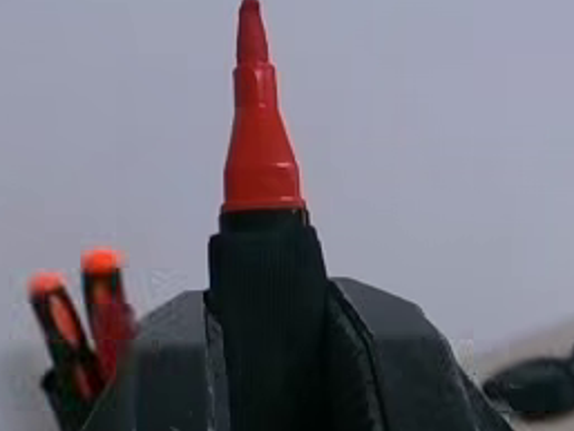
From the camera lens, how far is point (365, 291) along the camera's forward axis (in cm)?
9.0

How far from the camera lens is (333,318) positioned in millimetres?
86

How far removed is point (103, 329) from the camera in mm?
479

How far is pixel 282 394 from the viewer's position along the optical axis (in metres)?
0.086

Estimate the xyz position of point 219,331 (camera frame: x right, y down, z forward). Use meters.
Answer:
(-0.007, 0.011, 0.086)

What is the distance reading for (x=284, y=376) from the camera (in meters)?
0.087

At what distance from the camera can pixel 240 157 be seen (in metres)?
0.096

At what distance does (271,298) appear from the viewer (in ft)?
0.291

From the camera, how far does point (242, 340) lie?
87mm

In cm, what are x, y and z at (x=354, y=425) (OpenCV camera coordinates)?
(0.6, 1.8, 7.7)

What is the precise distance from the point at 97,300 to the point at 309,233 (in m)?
0.407

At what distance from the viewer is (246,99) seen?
0.329ft

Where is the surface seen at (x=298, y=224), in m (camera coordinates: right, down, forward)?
(0.001, 0.001, 0.092)
